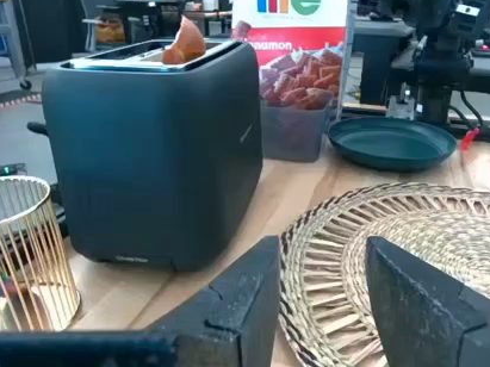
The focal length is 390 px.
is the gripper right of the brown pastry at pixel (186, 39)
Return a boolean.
true
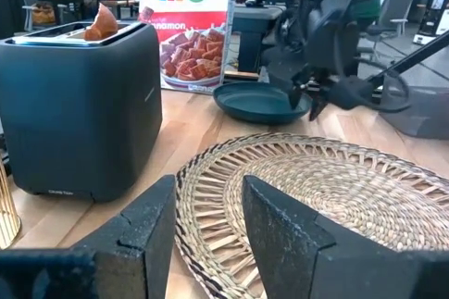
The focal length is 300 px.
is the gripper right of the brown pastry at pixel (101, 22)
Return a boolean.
true
